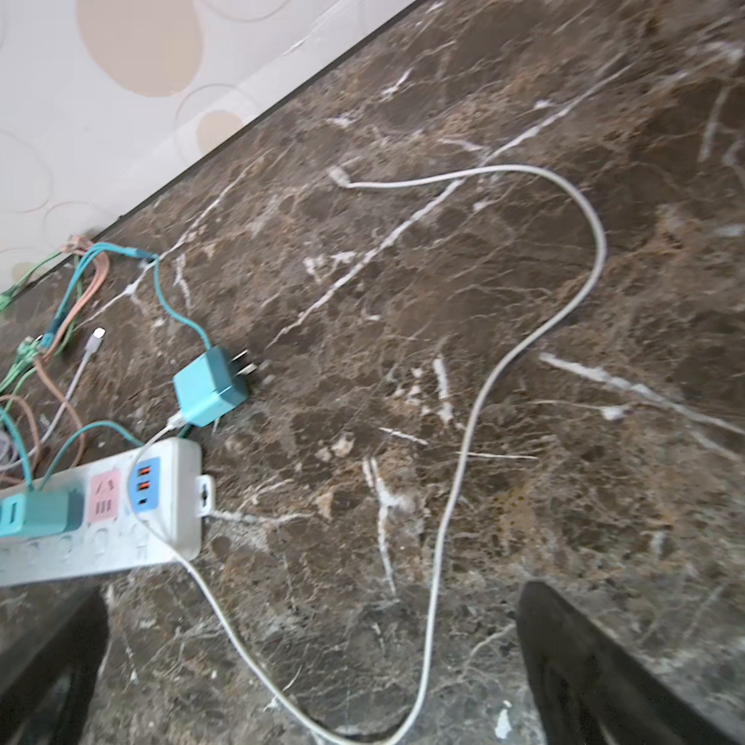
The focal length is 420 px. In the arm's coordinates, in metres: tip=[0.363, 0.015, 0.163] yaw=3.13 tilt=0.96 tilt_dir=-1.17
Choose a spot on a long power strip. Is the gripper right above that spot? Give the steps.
Long power strip: pixel (77, 554)
Going straight down, the gripper lands at: (443, 573)
Gap right in the picture ≈ -0.269 m
Gap up in the picture ≈ 0.007 m
Picture right, in the arm's axes = (cos(yaw), sin(yaw)) = (cos(3.13), sin(3.13)) = (-1.000, 0.012)
Picture up, in the arm's axes = (-sin(yaw), cos(yaw)) = (-0.012, -1.000)
Move = gap right · picture right + gap up · picture up = -0.269 · (-1.000, 0.012) + 0.007 · (-0.012, -1.000) = (0.269, -0.010) m
New position = tip + move = (0.363, 0.015) + (0.269, -0.010) = (0.632, 0.005) m
Distance to move = √(0.269² + (-0.010)²) = 0.269 m
Lined up (within 0.02 m)? 0.269 ≥ 0.02, so no
